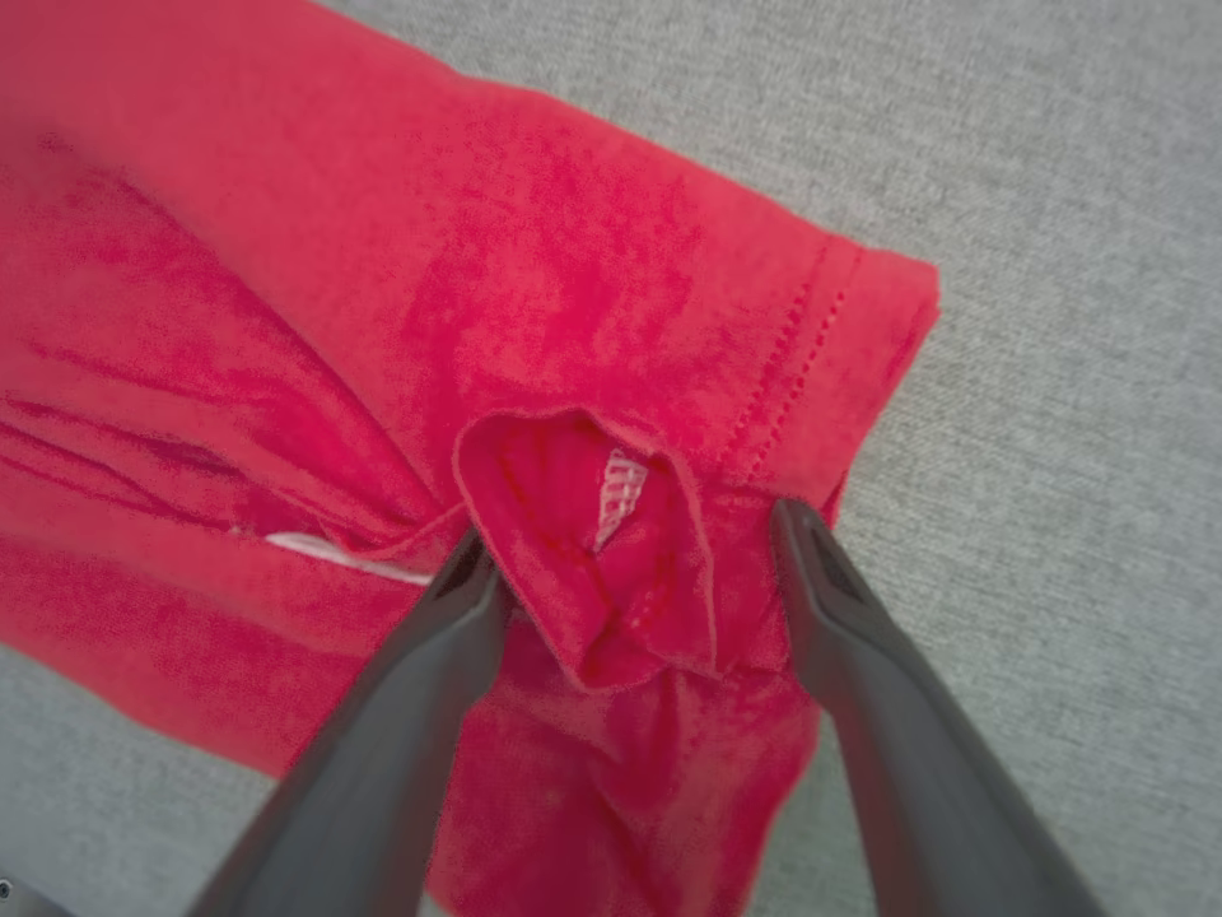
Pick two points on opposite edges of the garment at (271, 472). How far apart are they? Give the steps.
Real size ~ 13.0 cm
Edges: (158, 729), (449, 71)
Size in pixels = sqrt((449 - 158)**2 + (729 - 71)**2) = 719 px
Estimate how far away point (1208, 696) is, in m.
0.101
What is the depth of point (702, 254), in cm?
9.7
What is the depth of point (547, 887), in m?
0.100
